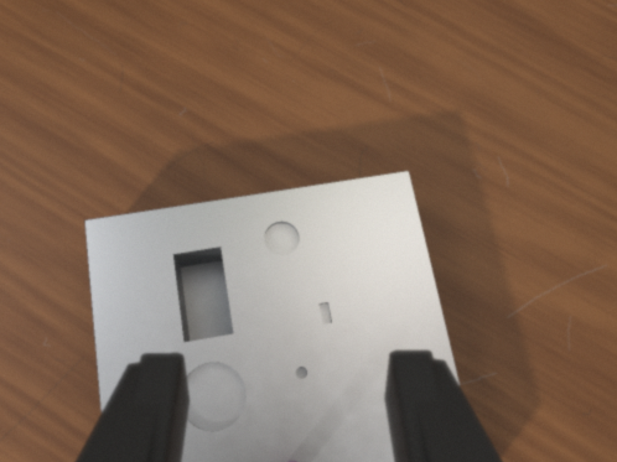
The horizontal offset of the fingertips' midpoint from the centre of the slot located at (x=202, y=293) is 1.9 in.
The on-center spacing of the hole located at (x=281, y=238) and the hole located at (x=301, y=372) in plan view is 2.4 in.
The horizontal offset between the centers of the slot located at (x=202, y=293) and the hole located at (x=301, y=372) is 2.2 in.
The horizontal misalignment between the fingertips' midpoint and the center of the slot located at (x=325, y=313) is 1.6 in.
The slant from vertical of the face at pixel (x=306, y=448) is 90 degrees.
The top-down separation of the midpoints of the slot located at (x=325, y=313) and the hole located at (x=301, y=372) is 1.1 in.
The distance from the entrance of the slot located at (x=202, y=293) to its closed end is 1.3 in.
